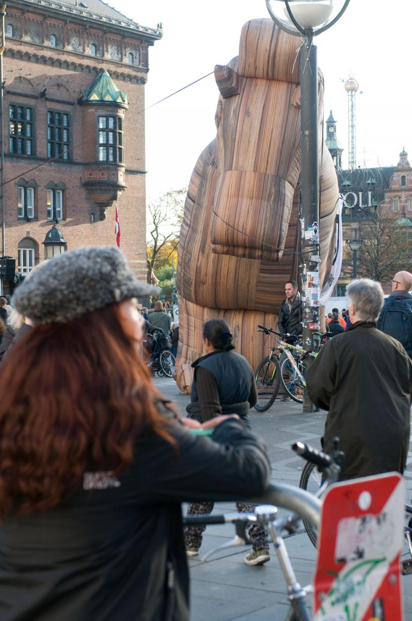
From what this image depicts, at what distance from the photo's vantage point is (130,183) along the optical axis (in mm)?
46750

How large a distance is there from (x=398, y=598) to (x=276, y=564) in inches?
128

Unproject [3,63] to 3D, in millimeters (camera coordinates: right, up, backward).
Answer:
(-10118, 12328, -41031)

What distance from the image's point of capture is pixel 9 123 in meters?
41.4

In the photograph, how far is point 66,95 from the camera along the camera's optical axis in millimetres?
44031

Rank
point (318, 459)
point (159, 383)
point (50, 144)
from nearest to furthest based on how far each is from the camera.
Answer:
point (318, 459) → point (159, 383) → point (50, 144)

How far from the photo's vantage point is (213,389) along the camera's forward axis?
217 inches

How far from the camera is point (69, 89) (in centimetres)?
4397

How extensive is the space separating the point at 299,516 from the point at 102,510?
0.51 meters

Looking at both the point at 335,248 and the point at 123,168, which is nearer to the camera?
the point at 335,248

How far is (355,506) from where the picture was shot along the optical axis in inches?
77.7

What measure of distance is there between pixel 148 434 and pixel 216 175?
10.1 metres

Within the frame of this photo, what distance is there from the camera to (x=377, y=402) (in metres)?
4.48

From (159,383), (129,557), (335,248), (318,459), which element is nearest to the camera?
(129,557)

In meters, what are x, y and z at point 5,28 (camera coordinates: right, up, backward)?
(-10.08, 14.13, -41.22)

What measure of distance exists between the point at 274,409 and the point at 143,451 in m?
10.2

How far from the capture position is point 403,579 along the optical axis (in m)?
4.91

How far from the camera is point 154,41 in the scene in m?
47.5

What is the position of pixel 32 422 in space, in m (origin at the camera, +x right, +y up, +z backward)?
(-0.37, -0.24, -1.74)

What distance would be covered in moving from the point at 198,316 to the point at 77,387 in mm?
10645

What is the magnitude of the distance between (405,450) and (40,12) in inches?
1653

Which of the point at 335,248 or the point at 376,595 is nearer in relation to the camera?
the point at 376,595

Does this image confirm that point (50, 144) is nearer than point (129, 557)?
No
